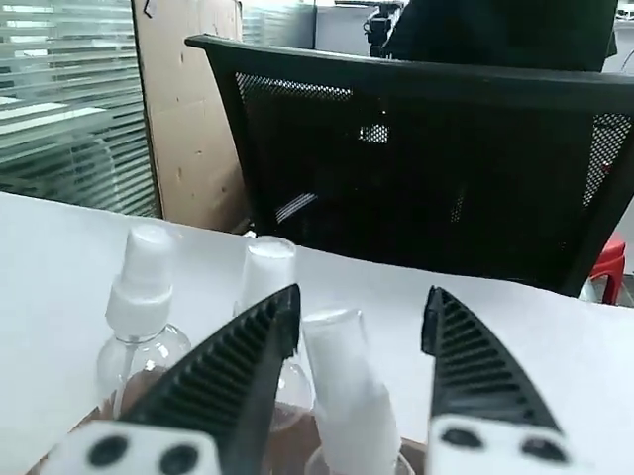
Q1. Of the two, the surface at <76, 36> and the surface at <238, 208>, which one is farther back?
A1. the surface at <238, 208>

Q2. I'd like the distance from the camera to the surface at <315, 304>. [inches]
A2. 15.6 in

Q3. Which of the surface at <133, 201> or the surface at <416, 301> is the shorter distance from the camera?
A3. the surface at <416, 301>

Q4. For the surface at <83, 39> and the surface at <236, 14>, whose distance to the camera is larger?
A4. the surface at <236, 14>

